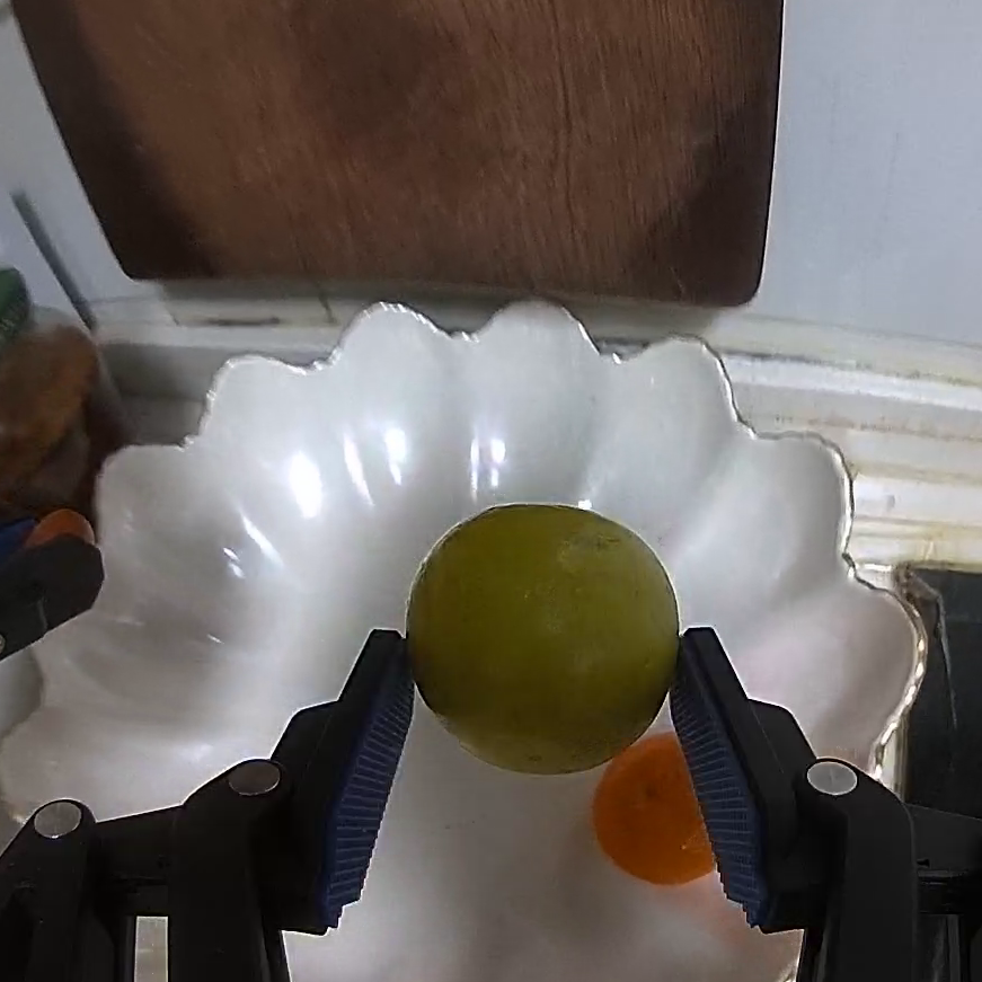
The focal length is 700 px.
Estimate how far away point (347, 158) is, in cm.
20.1
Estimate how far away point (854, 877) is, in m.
0.05
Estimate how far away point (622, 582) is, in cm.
10.5
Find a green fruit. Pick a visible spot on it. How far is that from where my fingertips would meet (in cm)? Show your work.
Where the fingertips would meet: pixel (545, 649), depth ≈ 12.9 cm
Green fruit: pixel (540, 620), depth ≈ 10.0 cm
Forward = object depth - fingertip depth = 10.0 - 12.9 = -2.9 cm
Right of the fingertips ≈ -0.1 cm
Down from the fingertips ≈ -1.3 cm
Straight-line distance = sqrt(forward^2 + right^2 + down^2) = sqrt((-2.9)^2 + (-0.1)^2 + (-1.3)^2) = 3.2 cm
